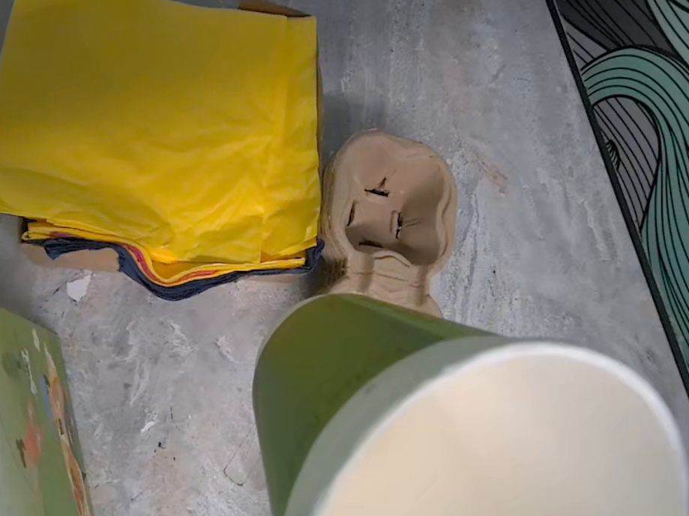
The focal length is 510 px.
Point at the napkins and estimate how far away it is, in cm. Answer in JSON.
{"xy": [149, 121], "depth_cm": 38.2}
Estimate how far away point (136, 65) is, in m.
0.385
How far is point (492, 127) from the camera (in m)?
0.525
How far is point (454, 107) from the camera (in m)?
0.516
